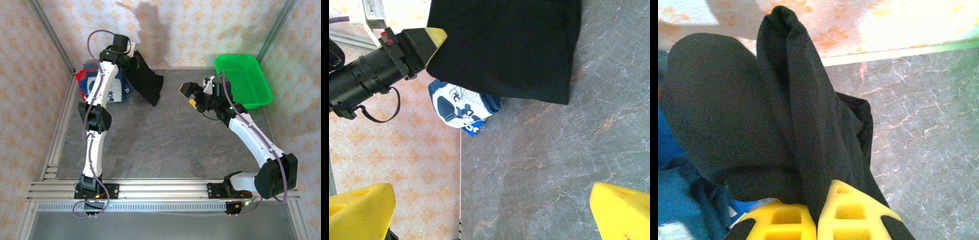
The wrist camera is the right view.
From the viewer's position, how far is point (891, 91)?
358mm

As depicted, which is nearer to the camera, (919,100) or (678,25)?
(678,25)

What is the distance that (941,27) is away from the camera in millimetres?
366

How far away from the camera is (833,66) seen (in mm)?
350

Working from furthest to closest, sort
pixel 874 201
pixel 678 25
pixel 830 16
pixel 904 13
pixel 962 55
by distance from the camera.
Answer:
pixel 962 55 > pixel 904 13 > pixel 830 16 > pixel 678 25 > pixel 874 201

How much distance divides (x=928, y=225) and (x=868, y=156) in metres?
0.148

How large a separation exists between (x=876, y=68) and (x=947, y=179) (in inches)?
9.00

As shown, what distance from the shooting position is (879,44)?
1.206 ft

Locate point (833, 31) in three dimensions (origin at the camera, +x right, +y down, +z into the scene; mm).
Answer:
(27, -138, 304)

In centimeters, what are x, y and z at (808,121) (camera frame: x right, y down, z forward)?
(-0.3, 0.0, 7.2)

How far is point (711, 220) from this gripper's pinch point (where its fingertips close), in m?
0.150

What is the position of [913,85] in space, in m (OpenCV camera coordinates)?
(0.185, -0.066, 0.370)

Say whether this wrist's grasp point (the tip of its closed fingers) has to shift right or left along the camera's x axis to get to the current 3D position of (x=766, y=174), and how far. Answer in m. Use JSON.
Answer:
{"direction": "left", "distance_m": 0.021}

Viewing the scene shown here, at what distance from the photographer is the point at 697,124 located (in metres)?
0.076

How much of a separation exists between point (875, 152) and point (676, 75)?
0.974 feet

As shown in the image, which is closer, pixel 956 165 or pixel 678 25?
pixel 678 25

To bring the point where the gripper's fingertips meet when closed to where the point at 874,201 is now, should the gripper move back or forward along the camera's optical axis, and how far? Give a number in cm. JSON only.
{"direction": "back", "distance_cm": 2.1}

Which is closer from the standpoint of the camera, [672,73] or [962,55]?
[672,73]

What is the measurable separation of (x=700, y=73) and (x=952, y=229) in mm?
403

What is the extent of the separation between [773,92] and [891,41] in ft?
1.182

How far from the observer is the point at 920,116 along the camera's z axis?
35.5cm

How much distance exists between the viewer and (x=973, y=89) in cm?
39.4

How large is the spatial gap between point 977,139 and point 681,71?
1.509 ft

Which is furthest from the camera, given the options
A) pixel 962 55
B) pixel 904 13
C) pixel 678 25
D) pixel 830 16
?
pixel 962 55

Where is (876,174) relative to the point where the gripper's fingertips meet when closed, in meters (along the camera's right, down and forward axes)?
(0.095, 0.052, 0.220)

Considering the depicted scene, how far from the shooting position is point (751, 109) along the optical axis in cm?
8.0

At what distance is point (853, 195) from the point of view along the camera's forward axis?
7.8 centimetres
